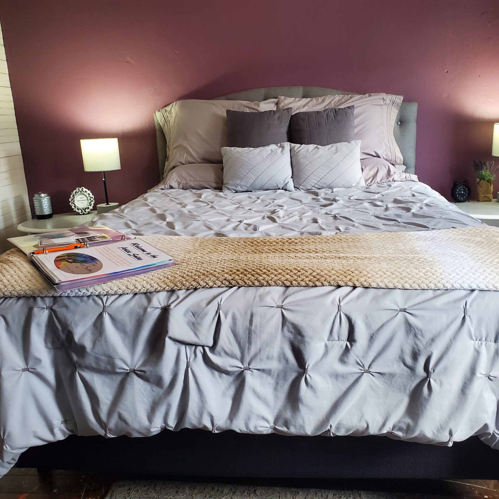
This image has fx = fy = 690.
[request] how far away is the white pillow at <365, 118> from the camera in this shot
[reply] Depth: 3.83 m.
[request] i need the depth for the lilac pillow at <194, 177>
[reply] About 3.72 m.
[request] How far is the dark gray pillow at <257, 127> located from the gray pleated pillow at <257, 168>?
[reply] I'd say 0.31 m.
